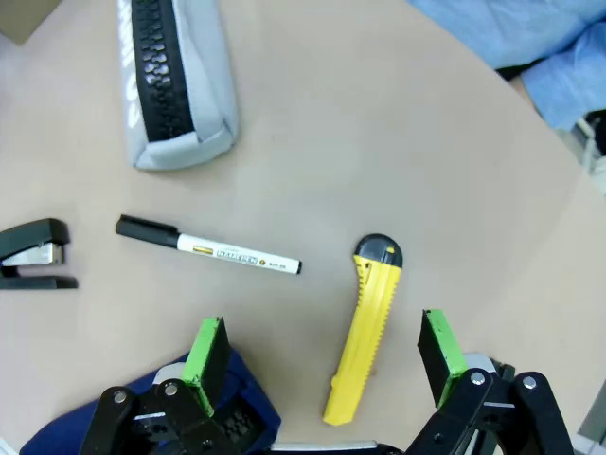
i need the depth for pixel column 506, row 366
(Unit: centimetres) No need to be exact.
approx. 25 centimetres

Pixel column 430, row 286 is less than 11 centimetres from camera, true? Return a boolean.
false

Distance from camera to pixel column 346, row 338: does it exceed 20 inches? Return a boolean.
false

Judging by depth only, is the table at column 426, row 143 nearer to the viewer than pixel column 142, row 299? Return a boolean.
false

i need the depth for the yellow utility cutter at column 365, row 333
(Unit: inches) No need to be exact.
approx. 9 inches

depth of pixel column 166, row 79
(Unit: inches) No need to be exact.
approx. 7 inches

